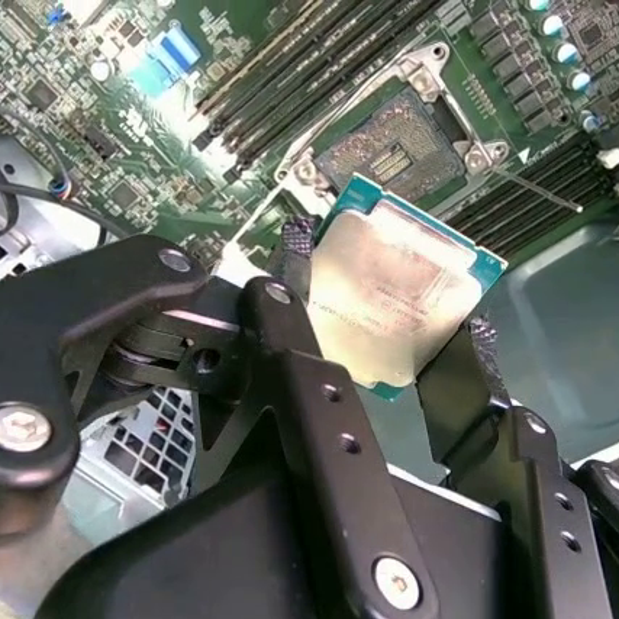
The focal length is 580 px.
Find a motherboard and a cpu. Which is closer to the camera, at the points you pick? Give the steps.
Motherboard: at (63, 89), depth ≈ 27.4 cm
Cpu: at (403, 283), depth ≈ 14.2 cm
Depths: 14.2 < 27.4
Closer to the camera: cpu
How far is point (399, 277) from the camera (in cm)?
14.1
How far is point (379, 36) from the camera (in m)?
0.26
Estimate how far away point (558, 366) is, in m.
0.25
